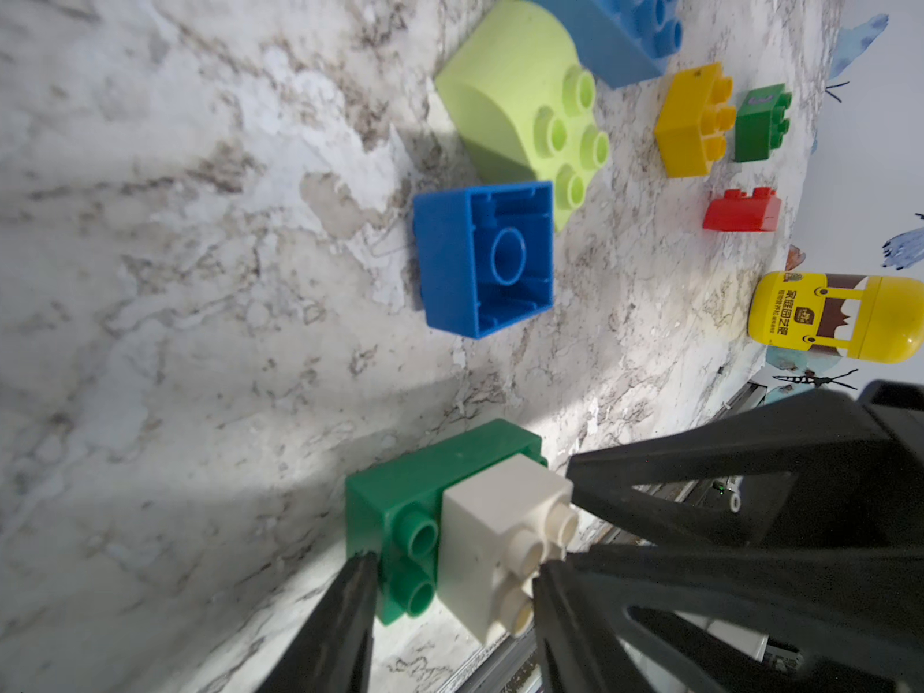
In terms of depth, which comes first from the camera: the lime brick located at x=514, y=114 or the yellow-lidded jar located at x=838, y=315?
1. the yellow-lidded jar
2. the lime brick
2.
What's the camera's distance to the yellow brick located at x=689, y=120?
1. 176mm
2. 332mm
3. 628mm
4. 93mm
1.
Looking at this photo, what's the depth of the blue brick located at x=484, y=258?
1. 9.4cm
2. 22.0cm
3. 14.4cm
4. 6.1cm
1.
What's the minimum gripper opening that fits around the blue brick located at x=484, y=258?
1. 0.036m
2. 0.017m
1.
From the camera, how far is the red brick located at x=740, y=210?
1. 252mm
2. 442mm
1.
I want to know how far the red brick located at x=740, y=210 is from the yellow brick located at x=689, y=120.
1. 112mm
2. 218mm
1.
